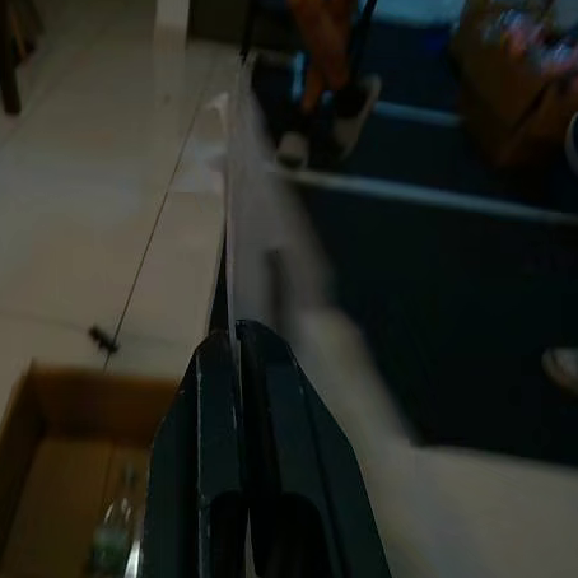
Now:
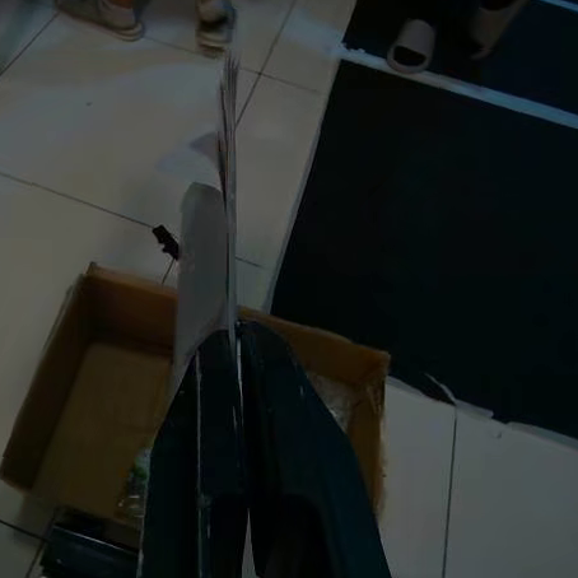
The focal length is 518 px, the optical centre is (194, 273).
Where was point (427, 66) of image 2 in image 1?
[306, 165]
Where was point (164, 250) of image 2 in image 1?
[100, 345]
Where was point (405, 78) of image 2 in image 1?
[290, 176]
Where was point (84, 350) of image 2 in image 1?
[35, 447]
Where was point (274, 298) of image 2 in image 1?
hidden
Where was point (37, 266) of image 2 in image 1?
out of view
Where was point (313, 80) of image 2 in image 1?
[214, 189]
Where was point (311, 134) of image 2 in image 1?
[218, 232]
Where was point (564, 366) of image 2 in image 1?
[461, 392]
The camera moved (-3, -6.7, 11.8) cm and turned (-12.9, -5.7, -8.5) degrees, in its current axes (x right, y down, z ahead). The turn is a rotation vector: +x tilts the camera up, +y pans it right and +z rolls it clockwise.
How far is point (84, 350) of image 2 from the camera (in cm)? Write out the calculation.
Same point in image 1: (35, 447)
Lens distortion: small
Corrected for the turn = (35, 447) rotated by (12.9, 5.7, 8.5) degrees = (82, 302)
Parallax in y = 302 − 350 = -48 px
Pixels from centre = 302 − 273 = 29 px
Depth = (focal length × move down − pixels from centre × move ahead) ÷ parallax = (518 × (-6.7) − 29 × 11.8) ÷ (-48) = (-3470.6 − 342.2) ÷ (-48) = -3812.8 ÷ (-48) = 79.4 cm
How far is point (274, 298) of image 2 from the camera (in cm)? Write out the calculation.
Same point in image 1: hidden, so can't triangulate
Depth by eye ≈ 91.0 cm
